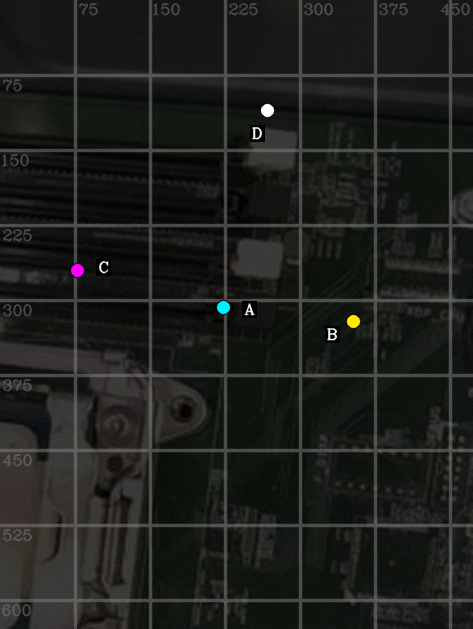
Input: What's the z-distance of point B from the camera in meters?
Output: 0.19m
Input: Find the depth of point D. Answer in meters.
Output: 0.20m
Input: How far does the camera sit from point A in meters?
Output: 0.18m
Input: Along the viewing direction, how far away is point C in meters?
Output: 0.19m
